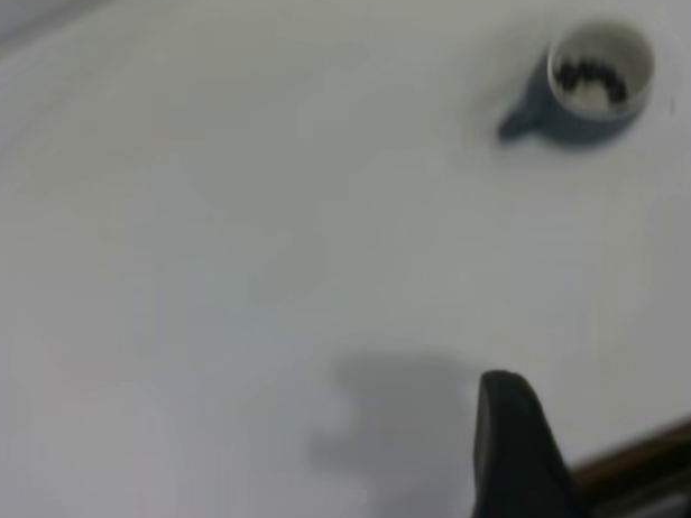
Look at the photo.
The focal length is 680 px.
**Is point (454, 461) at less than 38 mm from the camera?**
No

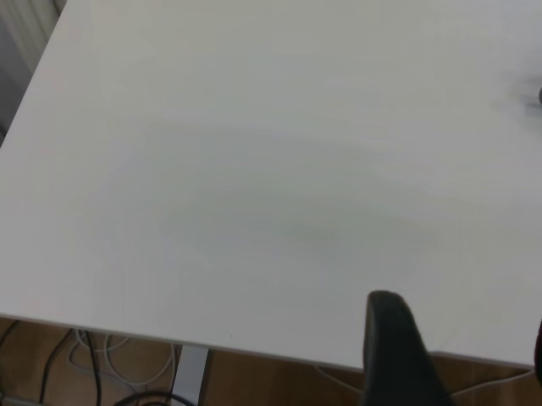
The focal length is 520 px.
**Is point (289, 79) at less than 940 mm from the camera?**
Yes

